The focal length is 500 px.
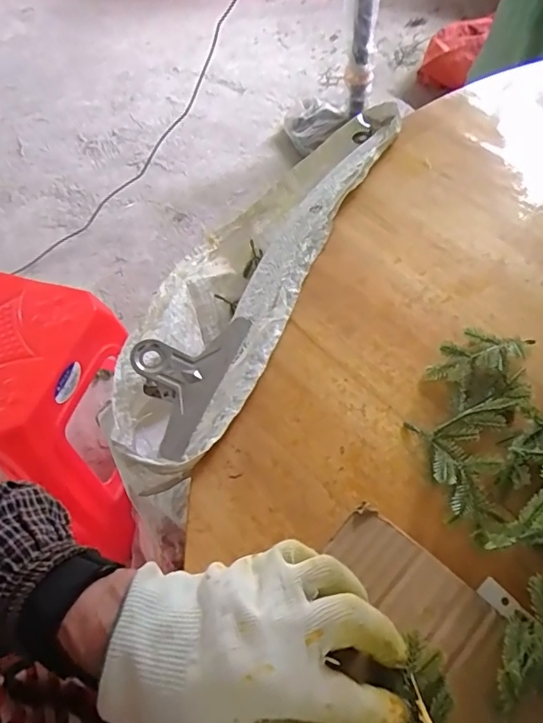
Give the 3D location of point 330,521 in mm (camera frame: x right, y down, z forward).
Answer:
(37, 102, 316)

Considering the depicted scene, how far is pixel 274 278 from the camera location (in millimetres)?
422

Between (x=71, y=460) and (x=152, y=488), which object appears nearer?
(x=152, y=488)

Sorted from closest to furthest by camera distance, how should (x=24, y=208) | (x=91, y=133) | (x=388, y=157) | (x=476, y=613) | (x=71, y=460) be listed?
(x=476, y=613) < (x=388, y=157) < (x=71, y=460) < (x=24, y=208) < (x=91, y=133)

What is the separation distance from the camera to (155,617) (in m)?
0.249

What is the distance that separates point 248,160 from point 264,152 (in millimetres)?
61

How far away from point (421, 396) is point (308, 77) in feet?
6.623

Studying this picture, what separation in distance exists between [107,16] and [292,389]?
2.607 meters

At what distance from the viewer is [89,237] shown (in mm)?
1517

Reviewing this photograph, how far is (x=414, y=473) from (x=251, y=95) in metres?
1.969

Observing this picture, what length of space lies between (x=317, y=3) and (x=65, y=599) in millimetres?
2881

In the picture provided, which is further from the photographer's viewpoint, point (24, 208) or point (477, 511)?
point (24, 208)

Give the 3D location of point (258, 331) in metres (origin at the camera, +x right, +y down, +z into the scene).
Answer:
(-0.010, -0.023, 0.387)

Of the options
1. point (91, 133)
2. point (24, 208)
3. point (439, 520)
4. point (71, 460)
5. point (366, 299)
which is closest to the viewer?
point (439, 520)

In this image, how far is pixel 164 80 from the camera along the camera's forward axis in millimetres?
2074

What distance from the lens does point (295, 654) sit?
9.13 inches

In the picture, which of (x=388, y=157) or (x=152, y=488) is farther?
(x=388, y=157)

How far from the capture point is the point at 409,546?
0.301 meters

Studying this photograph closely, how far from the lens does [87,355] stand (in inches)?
31.08

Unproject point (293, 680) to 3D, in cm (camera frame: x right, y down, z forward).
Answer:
(1.0, 14.4, 22.6)

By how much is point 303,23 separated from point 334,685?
2.697 metres

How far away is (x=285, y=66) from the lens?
209.2cm

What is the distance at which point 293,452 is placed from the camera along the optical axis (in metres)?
0.344
